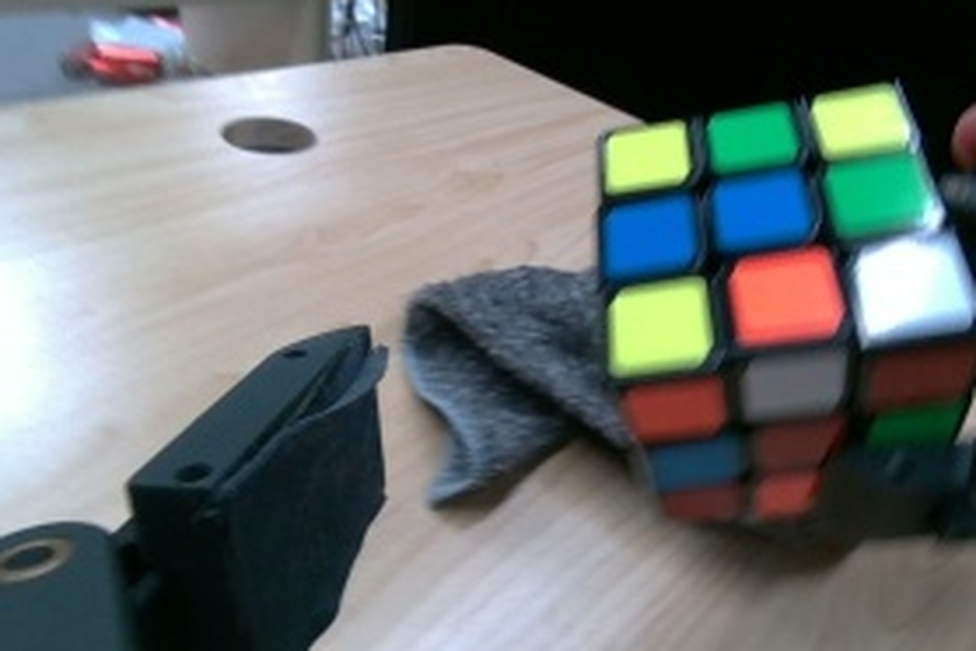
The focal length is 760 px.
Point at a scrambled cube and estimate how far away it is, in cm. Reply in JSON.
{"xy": [795, 330], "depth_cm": 12.5}
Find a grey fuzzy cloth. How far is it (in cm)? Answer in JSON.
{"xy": [501, 344], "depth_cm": 27.1}
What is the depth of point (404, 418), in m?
0.27
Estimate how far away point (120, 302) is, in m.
0.28
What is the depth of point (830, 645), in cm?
22.9
